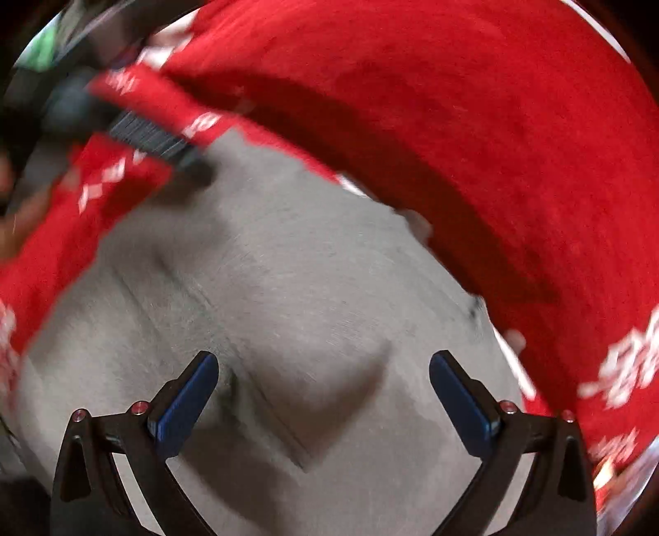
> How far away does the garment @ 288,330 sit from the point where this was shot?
~16.5 cm
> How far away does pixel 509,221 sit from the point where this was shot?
~14.9 cm
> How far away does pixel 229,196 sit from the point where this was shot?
~18.6 cm
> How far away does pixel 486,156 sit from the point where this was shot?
~13.3 cm
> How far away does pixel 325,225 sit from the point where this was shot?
~20.2 cm
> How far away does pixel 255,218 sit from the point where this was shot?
~18.5 cm
